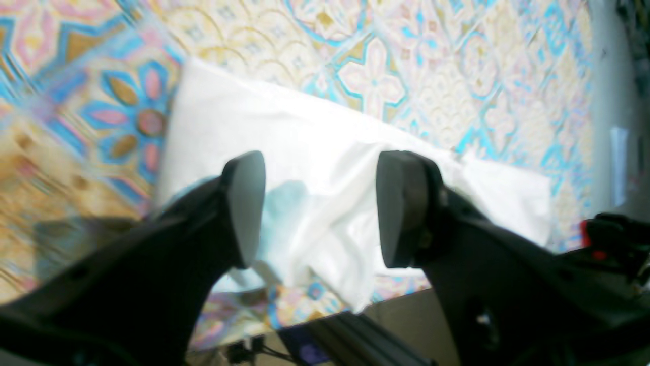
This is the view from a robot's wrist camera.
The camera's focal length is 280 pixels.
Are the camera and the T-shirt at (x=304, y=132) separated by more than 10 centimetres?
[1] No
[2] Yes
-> [2] Yes
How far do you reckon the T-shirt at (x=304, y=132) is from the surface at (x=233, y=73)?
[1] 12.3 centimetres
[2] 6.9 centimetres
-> [2] 6.9 centimetres
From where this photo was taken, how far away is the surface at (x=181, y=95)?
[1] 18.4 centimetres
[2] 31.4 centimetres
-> [1] 18.4 centimetres
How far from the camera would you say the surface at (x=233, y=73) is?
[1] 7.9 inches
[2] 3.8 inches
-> [1] 7.9 inches
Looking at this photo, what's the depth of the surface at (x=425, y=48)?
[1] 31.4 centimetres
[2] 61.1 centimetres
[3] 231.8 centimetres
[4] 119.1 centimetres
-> [1] 31.4 centimetres
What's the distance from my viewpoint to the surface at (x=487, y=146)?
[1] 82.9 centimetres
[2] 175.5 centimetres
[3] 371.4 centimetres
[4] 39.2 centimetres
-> [4] 39.2 centimetres
